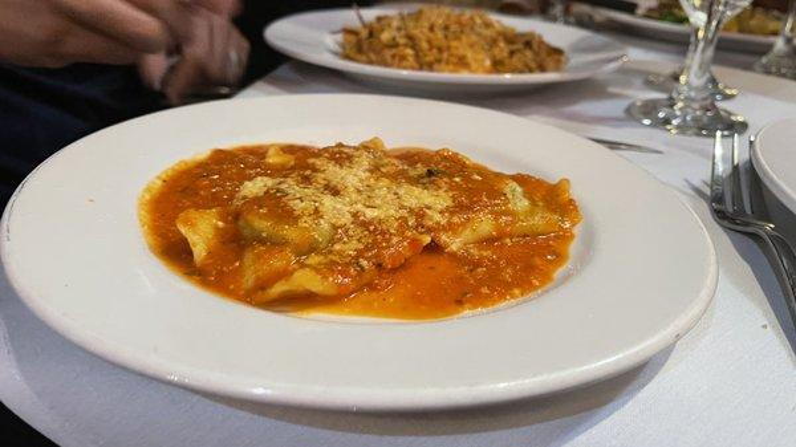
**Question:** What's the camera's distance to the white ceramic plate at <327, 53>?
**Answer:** I'd say 71.4 centimetres.

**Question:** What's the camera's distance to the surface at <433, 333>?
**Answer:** I'd say 41.2 centimetres.

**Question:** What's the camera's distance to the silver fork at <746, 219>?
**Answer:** I'd say 52.4 centimetres.

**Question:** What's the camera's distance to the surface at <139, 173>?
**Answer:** I'd say 51.1 centimetres.

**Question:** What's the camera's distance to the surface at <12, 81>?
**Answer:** I'd say 71.5 centimetres.

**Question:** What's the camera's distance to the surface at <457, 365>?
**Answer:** I'd say 39.5 centimetres.

